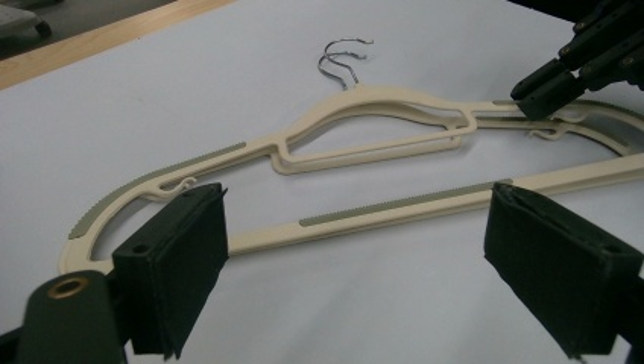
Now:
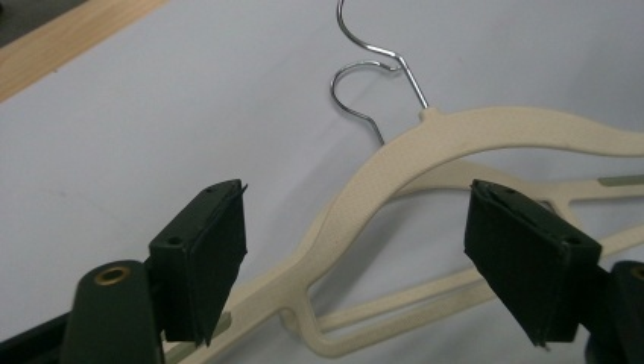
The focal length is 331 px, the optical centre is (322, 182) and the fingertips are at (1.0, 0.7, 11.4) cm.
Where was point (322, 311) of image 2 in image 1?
[292, 149]
